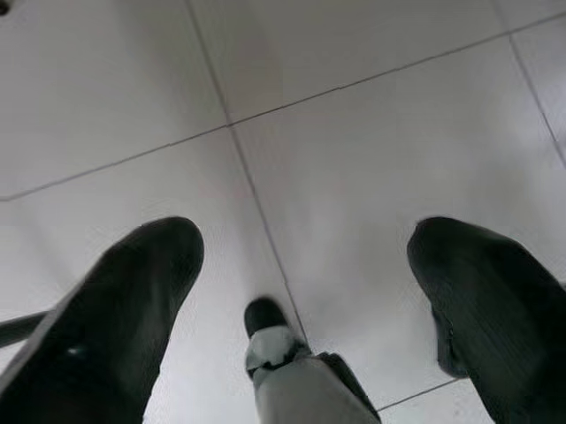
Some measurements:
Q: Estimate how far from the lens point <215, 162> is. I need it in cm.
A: 65.4cm
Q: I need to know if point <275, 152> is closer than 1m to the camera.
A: Yes
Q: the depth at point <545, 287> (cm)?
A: 6.3cm
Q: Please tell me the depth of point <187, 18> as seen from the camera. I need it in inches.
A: 28.2in
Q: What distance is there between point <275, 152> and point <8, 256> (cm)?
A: 49.9cm
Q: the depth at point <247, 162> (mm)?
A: 657mm
